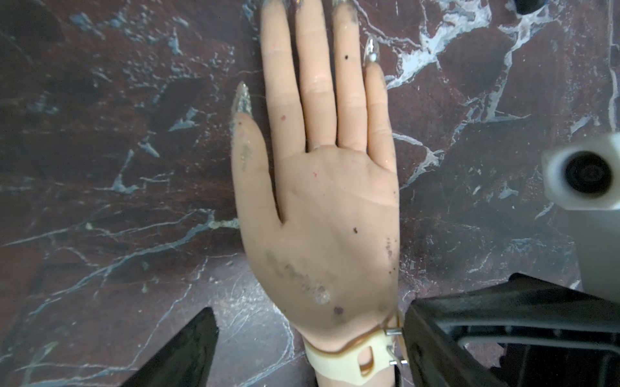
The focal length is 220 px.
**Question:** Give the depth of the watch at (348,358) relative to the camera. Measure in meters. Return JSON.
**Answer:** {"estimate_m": 0.11}

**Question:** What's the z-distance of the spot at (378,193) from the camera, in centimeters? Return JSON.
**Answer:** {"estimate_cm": 12}

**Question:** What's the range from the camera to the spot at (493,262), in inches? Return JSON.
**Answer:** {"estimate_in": 8}

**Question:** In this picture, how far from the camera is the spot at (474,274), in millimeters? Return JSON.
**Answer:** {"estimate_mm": 193}

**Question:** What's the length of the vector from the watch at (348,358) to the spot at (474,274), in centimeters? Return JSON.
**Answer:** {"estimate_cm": 15}

